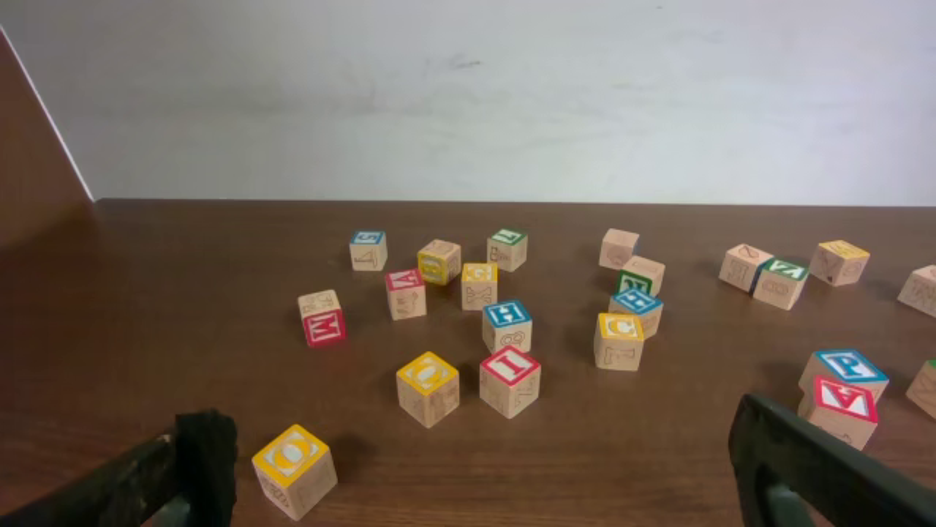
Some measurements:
What's the minimum gripper opening that fits around the block at column 294, row 466 (millimeters)? Digits only.
41
need width of the cube at column 427, row 378
Give it in millimeters. Digits only.
43
depth from camera for the block at column 294, row 466
Give it in millimeters. Digits only.
249
What's the range from the camera to the cube at column 427, row 378 (millimeters)? Digits only.
306
